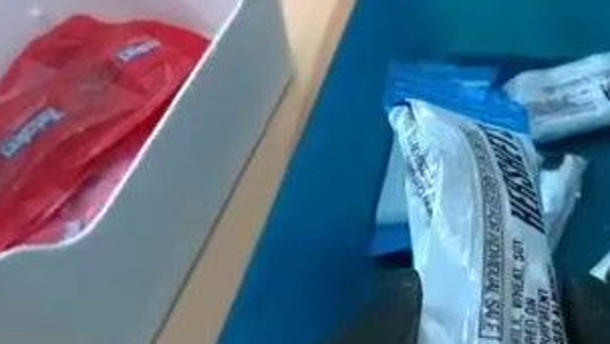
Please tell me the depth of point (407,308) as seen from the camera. 8.9 centimeters
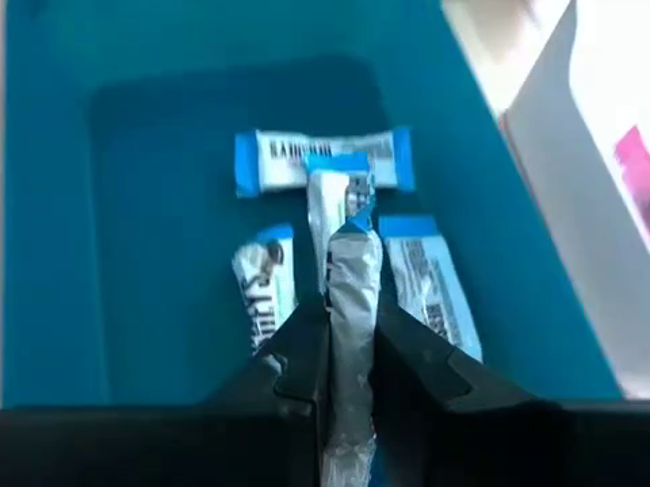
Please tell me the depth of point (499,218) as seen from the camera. 18.4 centimeters
